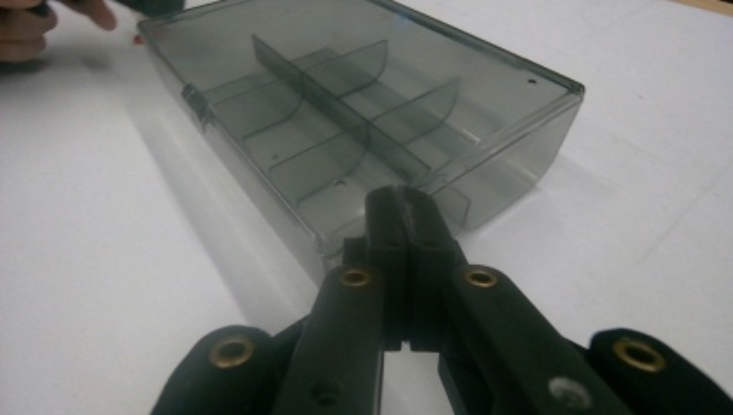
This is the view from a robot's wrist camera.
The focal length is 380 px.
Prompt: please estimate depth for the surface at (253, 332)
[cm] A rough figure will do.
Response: 6 centimetres

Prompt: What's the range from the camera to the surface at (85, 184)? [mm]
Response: 179 millimetres

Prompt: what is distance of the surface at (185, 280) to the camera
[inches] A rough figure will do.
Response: 6 inches

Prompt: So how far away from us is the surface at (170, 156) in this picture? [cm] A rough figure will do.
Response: 19 centimetres

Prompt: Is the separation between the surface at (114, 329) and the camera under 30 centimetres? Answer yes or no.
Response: Yes

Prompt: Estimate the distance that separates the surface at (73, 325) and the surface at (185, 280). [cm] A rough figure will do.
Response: 4 centimetres

